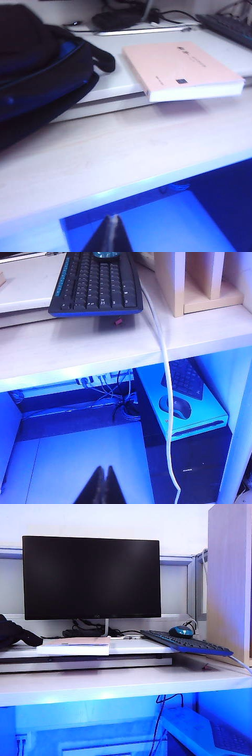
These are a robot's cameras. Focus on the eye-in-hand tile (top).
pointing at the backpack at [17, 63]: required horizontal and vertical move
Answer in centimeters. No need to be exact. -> 13 left, 1 up
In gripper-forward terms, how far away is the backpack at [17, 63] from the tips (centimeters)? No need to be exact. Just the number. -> 21
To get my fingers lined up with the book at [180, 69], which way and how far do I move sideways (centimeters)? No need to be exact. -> 8 right
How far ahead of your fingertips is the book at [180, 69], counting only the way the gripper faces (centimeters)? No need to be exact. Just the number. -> 34
